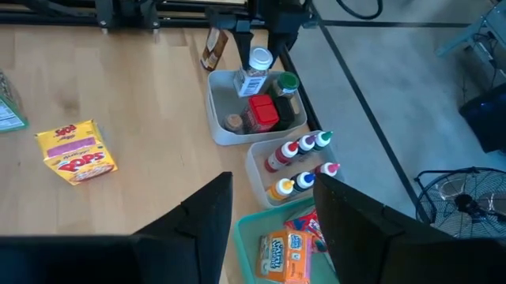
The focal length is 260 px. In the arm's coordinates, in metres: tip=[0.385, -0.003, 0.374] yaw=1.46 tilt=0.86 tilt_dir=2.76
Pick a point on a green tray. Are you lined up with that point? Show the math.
Green tray: pixel (251, 237)
Where the gripper would land if lowered vertically: (192, 247)
Gap right in the picture ≈ 0.107 m
Gap up in the picture ≈ 0.019 m
Picture right, in the arm's axes = (cos(yaw), sin(yaw)) = (cos(1.46), sin(1.46)) = (0.111, 0.994)
Picture up, in the arm's axes = (-sin(yaw), cos(yaw)) = (-0.994, 0.111)
Move = gap right · picture right + gap up · picture up = 0.107 · (0.111, 0.994) + 0.019 · (-0.994, 0.111) = (-0.007, 0.108) m
Target = tip + move = (0.385, -0.003) + (-0.007, 0.108) = (0.378, 0.105) m
Length of the move = √((-0.007)² + 0.108²) = 0.108 m
Lined up (within 0.02 m)? 0.108 ≥ 0.02, so no
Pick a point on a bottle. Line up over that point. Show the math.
Bottle: pixel (253, 72)
Where the gripper would land if lowered vertically: (192, 247)
Gap right in the picture ≈ 0.065 m
Gap up in the picture ≈ 0.280 m
Picture right, in the arm's axes = (cos(yaw), sin(yaw)) = (cos(1.46), sin(1.46)) = (0.111, 0.994)
Picture up, in the arm's axes = (-sin(yaw), cos(yaw)) = (-0.994, 0.111)
Move = gap right · picture right + gap up · picture up = 0.065 · (0.111, 0.994) + 0.280 · (-0.994, 0.111) = (-0.271, 0.096) m
Target = tip + move = (0.385, -0.003) + (-0.271, 0.096) = (0.114, 0.093) m
Length of the move = √((-0.271)² + 0.096²) = 0.288 m
Already lined up (within 0.02 m)? 0.288 ≥ 0.02, so no
